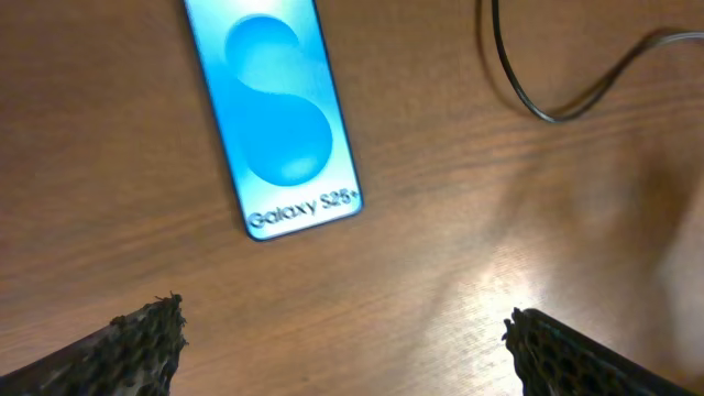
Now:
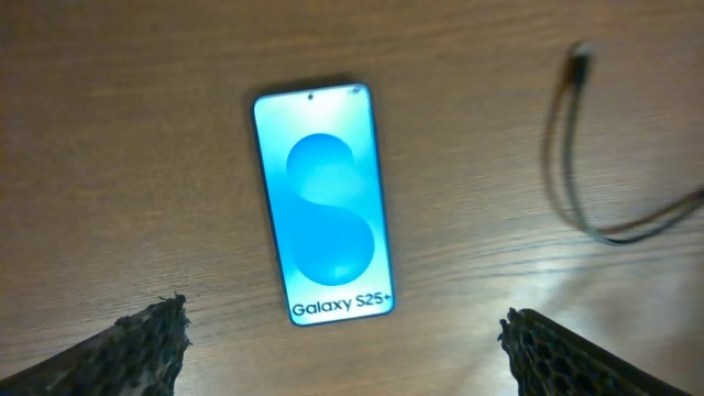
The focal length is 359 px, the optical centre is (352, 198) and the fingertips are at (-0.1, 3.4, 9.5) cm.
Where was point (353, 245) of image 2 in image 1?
[309, 137]
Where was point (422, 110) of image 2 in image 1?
out of view
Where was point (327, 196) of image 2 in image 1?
[274, 83]
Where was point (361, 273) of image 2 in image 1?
[322, 168]
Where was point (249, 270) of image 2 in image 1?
[193, 182]
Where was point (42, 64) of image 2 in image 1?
out of view
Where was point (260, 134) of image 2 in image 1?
[192, 18]
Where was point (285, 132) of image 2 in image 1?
[219, 14]
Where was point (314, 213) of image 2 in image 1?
[262, 104]
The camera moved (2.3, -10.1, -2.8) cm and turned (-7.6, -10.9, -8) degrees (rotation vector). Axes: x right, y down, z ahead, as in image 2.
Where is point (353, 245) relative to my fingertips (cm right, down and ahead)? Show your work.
Same point in image 1: (309, 137)
Lens distortion: small
Without the rotation = (309, 137) rotated by (7.6, 10.9, 8) degrees = (390, 86)
Shift in y = 86 − 245 = -159 px
Pixels from centre = 86 − 198 = -112 px
Depth = (focal length × move down − pixels from centre × move ahead) ÷ shift = (359 × (-10.1) − (-112) × (-2.8)) ÷ (-159) = (-3625.9 − 313.6) ÷ (-159) = -3939.5 ÷ (-159) = 24.8 cm
Right of the camera = (x − centre x) × depth ÷ focal length = (353 − 352) × 24.8 ÷ 359 = 0.1 cm
Down from the camera = (y − centre y) × depth ÷ focal length = (245 − 198) × 24.8 ÷ 359 = 3.2 cm
From the fingertips = (right, down, depth) − fingertips = (0.1, 3.2, 24.8) − (-0.1, 3.4, 9.5) = (0.2, -0.2, 15.3) cm
Between the fingers? no
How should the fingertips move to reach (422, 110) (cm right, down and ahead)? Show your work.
Same point in image 1: out of view, so can't triangulate
Depth by eye ≈ 24.5 cm
Right of the camera = (x − centre x) × depth ÷ focal length = (422 − 352) × 24.5 ÷ 359 = 4.8 cm
Down from the camera = (y − centre y) × depth ÷ focal length = (110 − 198) × 24.5 ÷ 359 = -6.0 cm
From the fingertips = (right, down, depth) − fingertips = (4.8, -6.0, 24.5) − (-0.1, 3.4, 9.5) = (4.9, -9.4, 15.0) cm
Between the fingers? no
